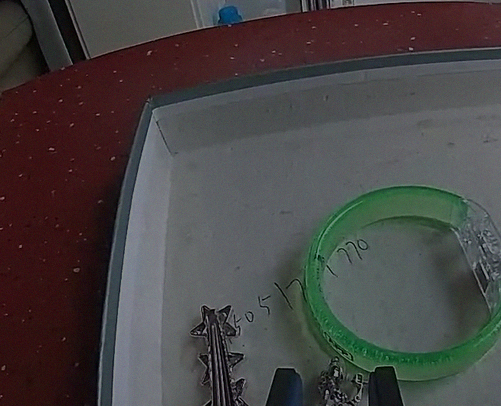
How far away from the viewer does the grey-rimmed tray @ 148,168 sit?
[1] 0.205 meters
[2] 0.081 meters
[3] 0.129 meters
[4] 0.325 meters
1
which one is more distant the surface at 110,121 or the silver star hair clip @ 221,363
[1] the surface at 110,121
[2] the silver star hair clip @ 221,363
1
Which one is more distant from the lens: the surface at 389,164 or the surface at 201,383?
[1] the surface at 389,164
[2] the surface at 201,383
1
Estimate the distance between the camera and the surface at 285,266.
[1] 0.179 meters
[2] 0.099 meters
1
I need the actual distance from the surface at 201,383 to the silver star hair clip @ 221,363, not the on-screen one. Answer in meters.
0.012 meters
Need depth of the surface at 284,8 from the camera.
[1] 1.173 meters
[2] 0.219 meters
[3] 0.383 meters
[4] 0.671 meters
1
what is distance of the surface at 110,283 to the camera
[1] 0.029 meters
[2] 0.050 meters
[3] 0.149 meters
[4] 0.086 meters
3
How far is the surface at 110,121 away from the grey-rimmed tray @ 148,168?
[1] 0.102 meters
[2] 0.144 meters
1
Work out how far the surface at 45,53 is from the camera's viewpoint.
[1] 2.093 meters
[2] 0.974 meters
2
